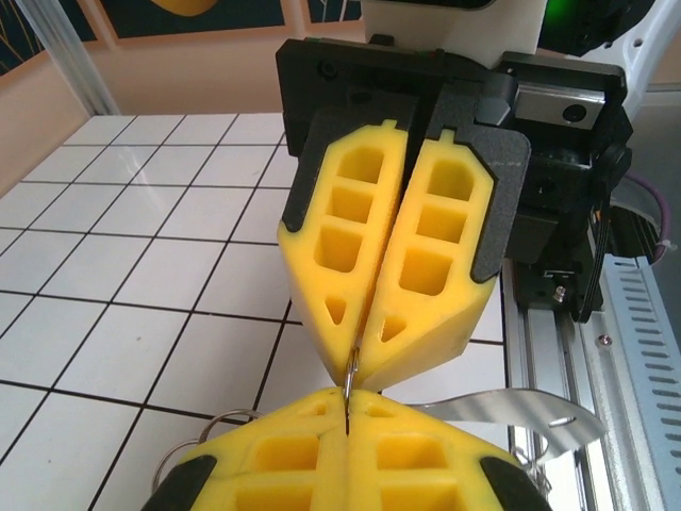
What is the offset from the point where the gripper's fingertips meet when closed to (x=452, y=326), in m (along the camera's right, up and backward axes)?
(0.025, 0.018, -0.003)

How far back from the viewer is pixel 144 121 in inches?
28.60

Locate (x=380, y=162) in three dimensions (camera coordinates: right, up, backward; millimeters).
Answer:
(11, 25, -110)

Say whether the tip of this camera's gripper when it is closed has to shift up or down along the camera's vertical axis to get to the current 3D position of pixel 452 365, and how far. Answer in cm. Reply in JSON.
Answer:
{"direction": "down", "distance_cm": 5.5}

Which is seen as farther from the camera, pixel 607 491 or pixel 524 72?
pixel 607 491

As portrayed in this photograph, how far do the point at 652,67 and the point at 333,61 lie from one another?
0.308m

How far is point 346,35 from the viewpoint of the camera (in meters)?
0.638

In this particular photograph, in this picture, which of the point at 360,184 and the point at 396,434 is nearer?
the point at 396,434

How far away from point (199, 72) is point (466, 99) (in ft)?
2.415

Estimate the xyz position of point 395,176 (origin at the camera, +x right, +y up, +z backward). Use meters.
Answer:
(0.014, 0.020, -0.105)

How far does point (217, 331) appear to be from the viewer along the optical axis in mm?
405

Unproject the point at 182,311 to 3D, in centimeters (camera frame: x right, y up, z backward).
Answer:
(-15.9, -5.4, -42.8)

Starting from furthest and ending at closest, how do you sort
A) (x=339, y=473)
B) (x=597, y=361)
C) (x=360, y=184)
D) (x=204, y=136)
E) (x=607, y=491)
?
1. (x=204, y=136)
2. (x=597, y=361)
3. (x=607, y=491)
4. (x=360, y=184)
5. (x=339, y=473)

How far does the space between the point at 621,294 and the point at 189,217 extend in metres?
0.475

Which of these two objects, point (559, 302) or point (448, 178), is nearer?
point (448, 178)

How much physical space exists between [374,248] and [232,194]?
18.96 inches

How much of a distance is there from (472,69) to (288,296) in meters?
0.330

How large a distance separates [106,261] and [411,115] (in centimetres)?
48.3

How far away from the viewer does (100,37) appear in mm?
724

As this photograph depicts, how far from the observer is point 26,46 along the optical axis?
0.687 meters

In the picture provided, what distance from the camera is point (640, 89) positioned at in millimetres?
303

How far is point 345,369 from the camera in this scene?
0.094 metres

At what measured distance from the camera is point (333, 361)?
3.71 inches

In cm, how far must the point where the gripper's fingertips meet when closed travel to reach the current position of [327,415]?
1.7

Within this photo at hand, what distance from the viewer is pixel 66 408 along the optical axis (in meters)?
0.369

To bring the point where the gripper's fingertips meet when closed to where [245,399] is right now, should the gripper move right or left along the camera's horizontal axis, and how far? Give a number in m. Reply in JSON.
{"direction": "left", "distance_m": 0.080}

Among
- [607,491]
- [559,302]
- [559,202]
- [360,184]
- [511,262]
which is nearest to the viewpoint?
[360,184]
